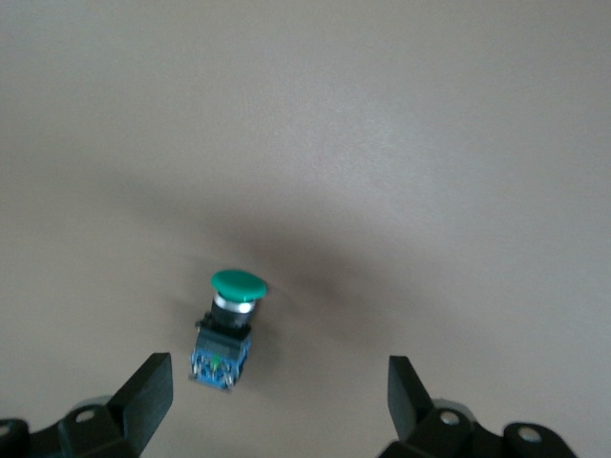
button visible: True
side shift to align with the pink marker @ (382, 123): Not in the image
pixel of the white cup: Not in view
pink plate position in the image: No pink plate in this image
